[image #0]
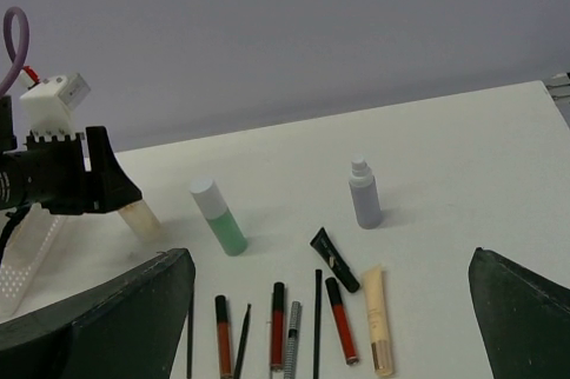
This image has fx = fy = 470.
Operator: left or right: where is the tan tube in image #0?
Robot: Right.
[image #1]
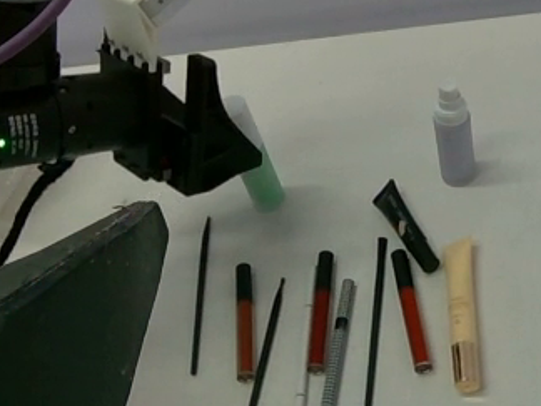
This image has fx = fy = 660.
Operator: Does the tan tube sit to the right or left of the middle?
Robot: Right.
